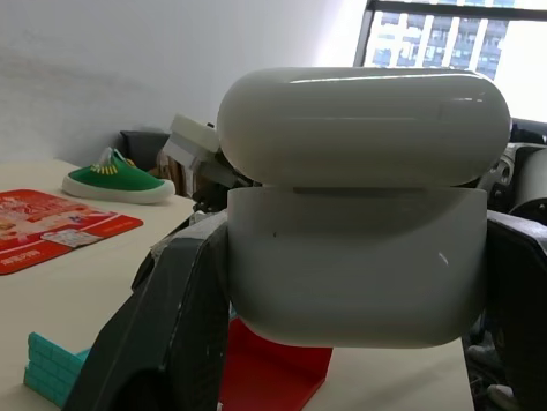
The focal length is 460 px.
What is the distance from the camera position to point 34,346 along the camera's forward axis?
0.927 ft

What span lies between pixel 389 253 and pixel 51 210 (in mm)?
639

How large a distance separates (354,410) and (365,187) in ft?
0.924

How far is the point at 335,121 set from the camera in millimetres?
74

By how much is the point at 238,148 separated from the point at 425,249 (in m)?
0.039

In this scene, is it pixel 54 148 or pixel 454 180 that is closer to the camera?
pixel 454 180

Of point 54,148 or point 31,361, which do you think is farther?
point 54,148

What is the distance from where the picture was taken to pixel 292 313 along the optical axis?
0.086 meters

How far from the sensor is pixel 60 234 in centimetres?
55.1

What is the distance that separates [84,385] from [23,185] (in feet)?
2.548

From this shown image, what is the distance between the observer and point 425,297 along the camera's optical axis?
3.22 inches

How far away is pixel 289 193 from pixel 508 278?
4.3cm

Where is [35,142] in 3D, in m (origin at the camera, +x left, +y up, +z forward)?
(0.468, 0.124, 0.912)

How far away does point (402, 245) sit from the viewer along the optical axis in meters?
0.083

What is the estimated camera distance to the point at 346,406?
32.2 centimetres

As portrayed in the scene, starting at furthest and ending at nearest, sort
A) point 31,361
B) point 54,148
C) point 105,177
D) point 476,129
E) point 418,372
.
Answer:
point 54,148 > point 105,177 > point 418,372 > point 31,361 > point 476,129

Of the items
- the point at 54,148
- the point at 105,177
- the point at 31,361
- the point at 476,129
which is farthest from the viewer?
the point at 54,148

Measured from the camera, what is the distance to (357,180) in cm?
8.0

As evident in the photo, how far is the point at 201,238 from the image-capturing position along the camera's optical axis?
85 mm

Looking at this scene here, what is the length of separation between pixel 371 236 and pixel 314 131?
2.3 centimetres

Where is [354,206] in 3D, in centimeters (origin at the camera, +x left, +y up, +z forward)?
(-1.5, 0.0, 8.5)

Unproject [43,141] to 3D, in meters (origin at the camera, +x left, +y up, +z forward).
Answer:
(0.460, 0.129, 0.927)

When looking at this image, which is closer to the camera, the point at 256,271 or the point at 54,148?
the point at 256,271
